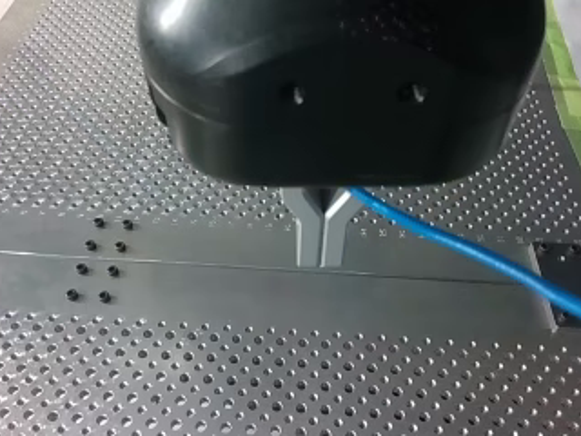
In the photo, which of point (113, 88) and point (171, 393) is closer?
point (171, 393)

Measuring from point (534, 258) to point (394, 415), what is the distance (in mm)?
227

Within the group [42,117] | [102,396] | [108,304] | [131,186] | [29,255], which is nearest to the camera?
[102,396]

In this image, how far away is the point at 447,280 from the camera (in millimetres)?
540

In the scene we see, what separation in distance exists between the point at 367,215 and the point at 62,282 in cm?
31.6

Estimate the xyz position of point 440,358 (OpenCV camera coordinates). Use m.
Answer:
(0.131, 0.123, 0.484)

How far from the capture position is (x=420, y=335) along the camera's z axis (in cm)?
49.9

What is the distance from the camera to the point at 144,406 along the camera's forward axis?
44.5cm

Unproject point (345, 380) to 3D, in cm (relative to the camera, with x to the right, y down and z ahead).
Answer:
(4.7, 13.8, 46.7)

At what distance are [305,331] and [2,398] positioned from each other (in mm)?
260

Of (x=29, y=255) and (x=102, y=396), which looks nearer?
(x=102, y=396)

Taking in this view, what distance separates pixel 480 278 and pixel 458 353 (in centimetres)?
8.9

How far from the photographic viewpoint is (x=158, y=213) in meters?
0.58

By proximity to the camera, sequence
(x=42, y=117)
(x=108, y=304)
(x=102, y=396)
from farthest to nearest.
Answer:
(x=42, y=117)
(x=108, y=304)
(x=102, y=396)

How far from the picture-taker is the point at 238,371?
0.47 m

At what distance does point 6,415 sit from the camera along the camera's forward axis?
17.32 inches

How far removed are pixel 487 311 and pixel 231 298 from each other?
0.786 ft

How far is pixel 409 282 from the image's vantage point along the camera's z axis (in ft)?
1.76

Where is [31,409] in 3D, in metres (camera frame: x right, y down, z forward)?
(-0.210, 0.156, 0.441)

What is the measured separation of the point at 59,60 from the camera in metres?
0.76

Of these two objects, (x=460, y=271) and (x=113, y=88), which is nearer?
(x=460, y=271)

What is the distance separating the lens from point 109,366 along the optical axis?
46.8 centimetres

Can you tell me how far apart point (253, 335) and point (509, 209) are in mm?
314
